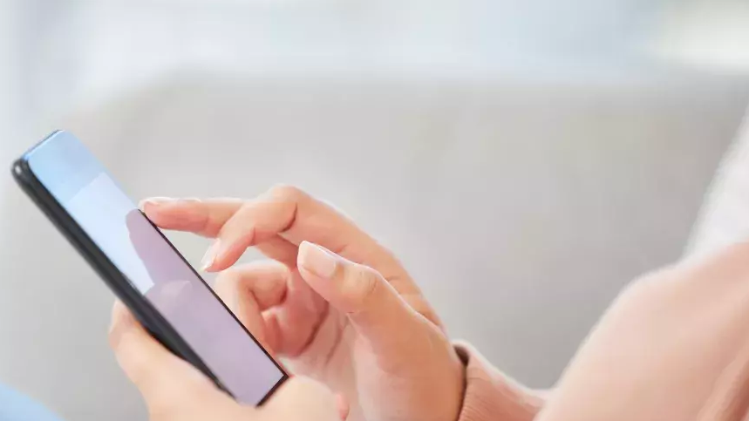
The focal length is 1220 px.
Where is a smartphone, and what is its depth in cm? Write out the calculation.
Pixel: (145, 267)
Opposite edges: (31, 147), (266, 398)
Span in the image = √((266 − 31)² + (398 − 147)²) = 344 px
Physical span ≈ 14.6 cm
Distance = focal length × physical span ÷ span in the image = 1220 × 14.6 ÷ 344 = 51.8 cm
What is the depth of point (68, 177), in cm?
51.8
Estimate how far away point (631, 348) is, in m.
0.54
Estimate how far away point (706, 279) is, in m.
0.54
